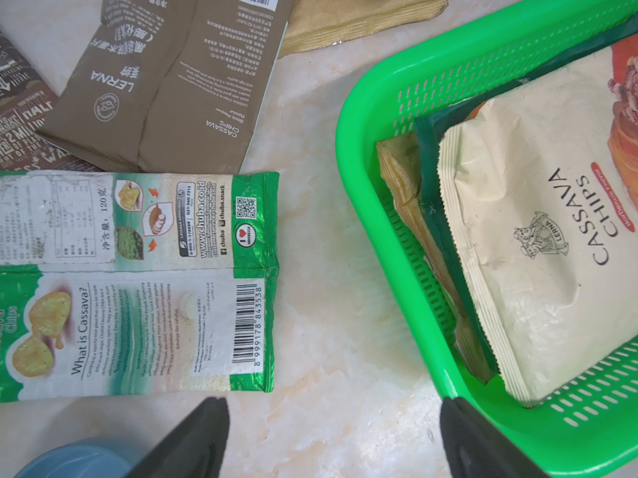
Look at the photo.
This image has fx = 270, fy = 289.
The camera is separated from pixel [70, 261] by 223 mm.
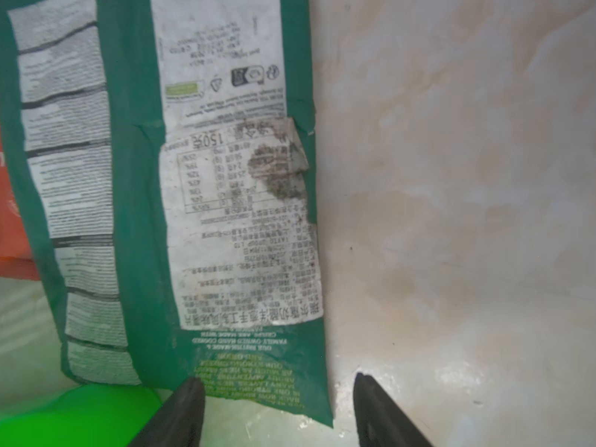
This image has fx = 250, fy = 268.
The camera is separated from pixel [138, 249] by 124 mm.
